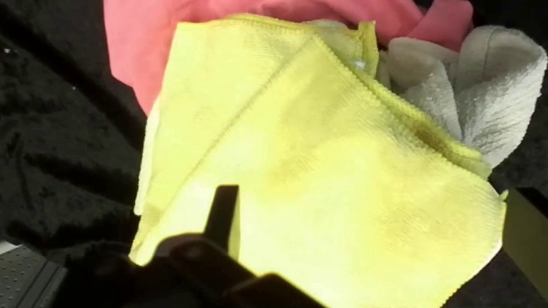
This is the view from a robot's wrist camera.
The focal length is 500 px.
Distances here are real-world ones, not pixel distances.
Q: Determine the distance from the spot at pixel (471, 258) to the spot at pixel (499, 180).
A: 15 cm
Q: Depth to the spot at pixel (464, 167), please.
A: 24 cm
Q: What depth would a depth sensor at the camera report for the spot at pixel (51, 132)?
A: 45 cm
Q: please estimate depth for the spot at pixel (428, 131)
A: 23 cm
